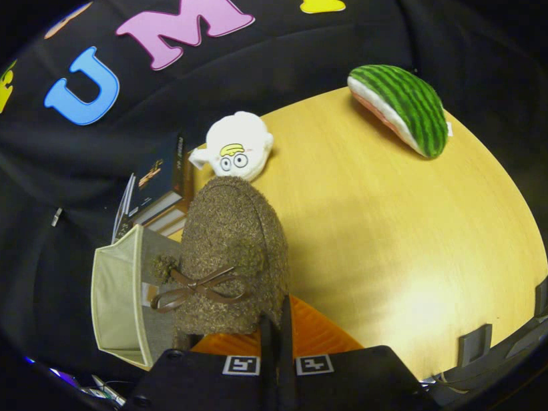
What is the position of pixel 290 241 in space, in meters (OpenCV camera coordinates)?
(0.029, 0.075, 0.396)

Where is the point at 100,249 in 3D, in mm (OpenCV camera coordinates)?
(-377, 105, 355)

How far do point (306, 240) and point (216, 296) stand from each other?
29.0 centimetres

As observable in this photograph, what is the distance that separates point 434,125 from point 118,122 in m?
0.94

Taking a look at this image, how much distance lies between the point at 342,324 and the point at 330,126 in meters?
0.49

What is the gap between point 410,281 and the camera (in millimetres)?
268

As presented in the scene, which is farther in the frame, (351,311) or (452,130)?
(452,130)

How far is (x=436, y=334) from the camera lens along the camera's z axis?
202 millimetres

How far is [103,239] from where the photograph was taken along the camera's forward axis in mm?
991

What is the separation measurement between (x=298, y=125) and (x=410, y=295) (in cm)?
51.8

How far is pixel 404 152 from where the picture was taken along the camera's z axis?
373mm

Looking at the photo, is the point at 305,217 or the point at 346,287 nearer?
the point at 346,287

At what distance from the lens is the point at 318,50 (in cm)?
55.6

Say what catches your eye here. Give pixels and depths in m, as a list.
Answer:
- white plush toy (239, 145): 0.443 m
- light wooden table (394, 228): 0.320 m
- beige box (119, 295): 0.355 m
- plush watermelon slice (404, 108): 0.297 m

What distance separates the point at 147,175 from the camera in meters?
0.52

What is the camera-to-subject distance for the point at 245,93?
666 millimetres

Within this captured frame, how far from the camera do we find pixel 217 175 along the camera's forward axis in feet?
1.56

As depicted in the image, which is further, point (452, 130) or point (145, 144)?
point (145, 144)
